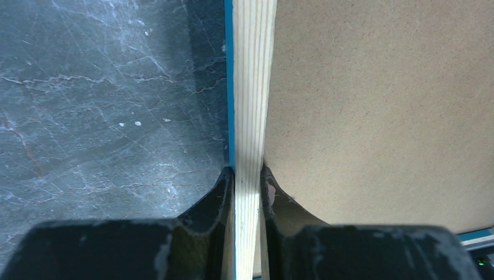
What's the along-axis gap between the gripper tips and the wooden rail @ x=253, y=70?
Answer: 0.007 m
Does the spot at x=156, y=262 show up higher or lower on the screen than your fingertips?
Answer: Lower
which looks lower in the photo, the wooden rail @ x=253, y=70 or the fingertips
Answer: The fingertips
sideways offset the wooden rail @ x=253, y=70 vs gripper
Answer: Right by 0.003 m
